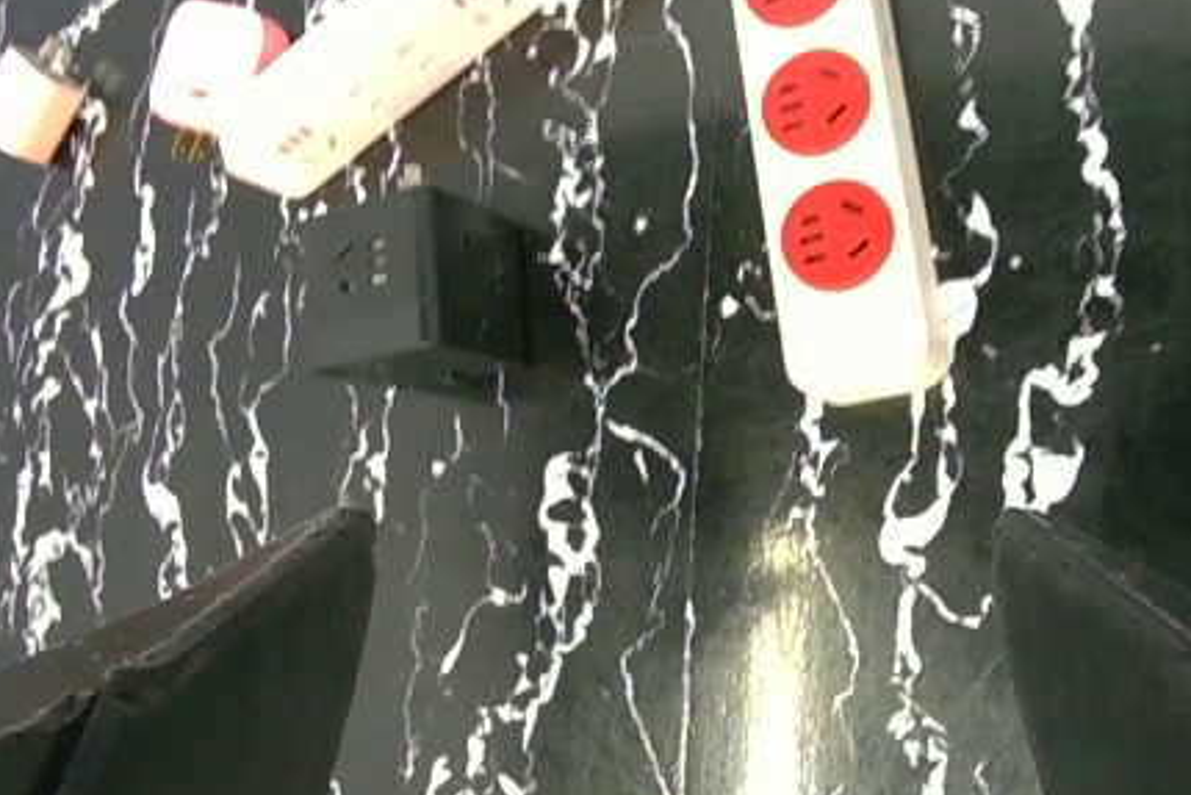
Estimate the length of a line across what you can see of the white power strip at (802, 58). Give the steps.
Physical span ≈ 5.0 cm
Endpoints: (742, 68), (893, 43)
Span in the image = √((893 − 742)² + (68 − 43)²) = 153 px
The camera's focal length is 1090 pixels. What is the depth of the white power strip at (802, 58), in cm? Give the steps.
Depth = focal length × physical span ÷ span in the image = 1090 × 5.0 ÷ 153 = 35.6 cm
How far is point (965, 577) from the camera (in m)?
0.342
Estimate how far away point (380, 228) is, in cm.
38.0
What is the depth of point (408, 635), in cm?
43.0
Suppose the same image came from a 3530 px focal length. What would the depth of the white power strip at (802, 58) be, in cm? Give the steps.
Depth = focal length × physical span ÷ span in the image = 3530 × 5.0 ÷ 153 = 115.4 cm
